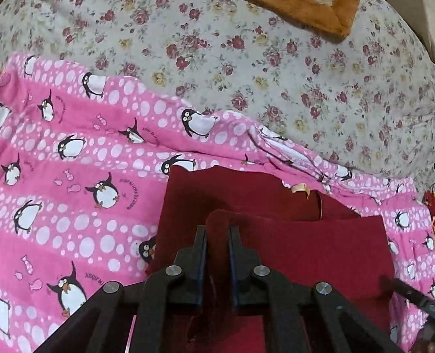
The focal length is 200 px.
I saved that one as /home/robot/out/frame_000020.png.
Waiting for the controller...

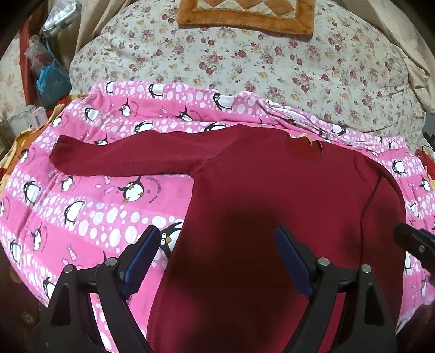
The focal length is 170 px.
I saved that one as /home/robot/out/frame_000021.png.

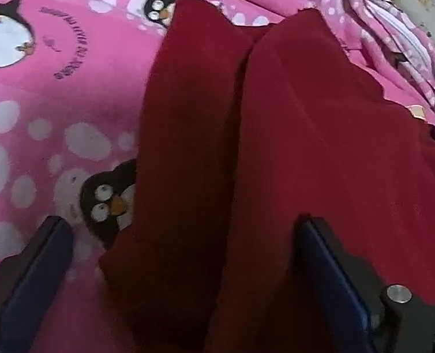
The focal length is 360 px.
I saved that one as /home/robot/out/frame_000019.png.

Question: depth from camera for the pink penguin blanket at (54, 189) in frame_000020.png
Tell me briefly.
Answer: Maybe 21 cm.

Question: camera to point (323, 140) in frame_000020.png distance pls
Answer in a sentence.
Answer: It's roughly 35 cm from the lens.

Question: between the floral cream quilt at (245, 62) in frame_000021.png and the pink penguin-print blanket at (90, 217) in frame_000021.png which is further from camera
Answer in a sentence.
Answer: The floral cream quilt is the more distant one.

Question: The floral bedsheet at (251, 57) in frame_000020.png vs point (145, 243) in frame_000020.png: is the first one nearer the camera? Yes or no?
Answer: no

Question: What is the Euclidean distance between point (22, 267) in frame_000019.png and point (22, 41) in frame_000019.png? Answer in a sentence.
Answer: My estimate is 11 cm.

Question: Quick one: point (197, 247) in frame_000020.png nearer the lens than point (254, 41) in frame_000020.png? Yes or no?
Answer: yes

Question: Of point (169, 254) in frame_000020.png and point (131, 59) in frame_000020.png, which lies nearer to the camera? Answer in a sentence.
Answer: Point (169, 254) in frame_000020.png is the nearer one.

